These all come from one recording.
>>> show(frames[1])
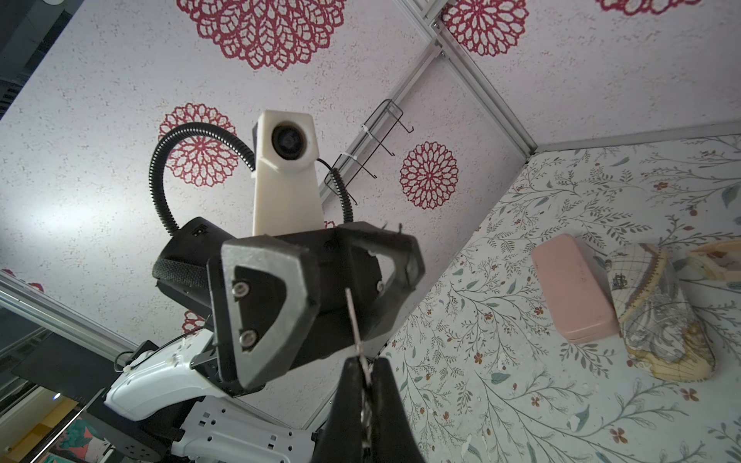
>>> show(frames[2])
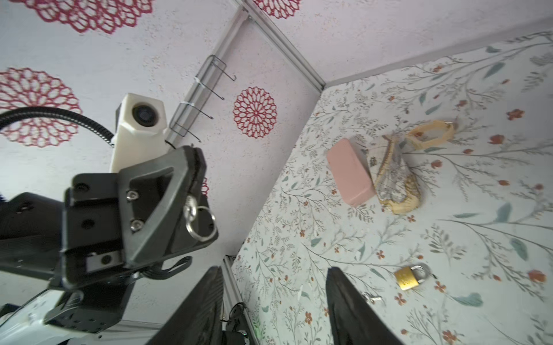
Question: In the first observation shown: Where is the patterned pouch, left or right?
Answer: Right

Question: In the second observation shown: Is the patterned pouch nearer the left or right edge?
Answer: Right

